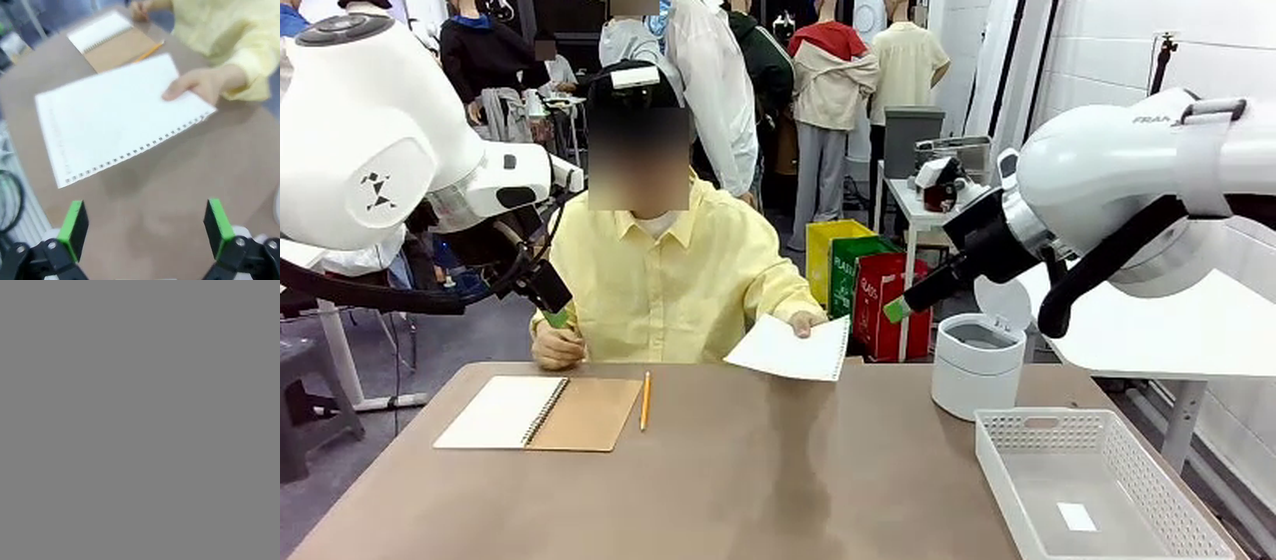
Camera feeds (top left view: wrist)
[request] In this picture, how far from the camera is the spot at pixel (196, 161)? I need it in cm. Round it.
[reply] From where the picture was taken, the spot at pixel (196, 161) is about 45 centimetres away.
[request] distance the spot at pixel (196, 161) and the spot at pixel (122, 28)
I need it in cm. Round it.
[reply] The direct distance between the spot at pixel (196, 161) and the spot at pixel (122, 28) works out to 53 centimetres.
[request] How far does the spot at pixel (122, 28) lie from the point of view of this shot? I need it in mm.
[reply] Along the camera's viewing axis, the spot at pixel (122, 28) is 673 millimetres out.
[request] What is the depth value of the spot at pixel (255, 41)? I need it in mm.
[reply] Looking through the camera, the spot at pixel (255, 41) is about 422 millimetres away.
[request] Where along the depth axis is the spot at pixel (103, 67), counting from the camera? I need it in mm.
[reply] Relative to the camera, the spot at pixel (103, 67) sits at a depth of 605 millimetres.
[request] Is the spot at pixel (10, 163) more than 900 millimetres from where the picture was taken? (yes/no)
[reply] No.
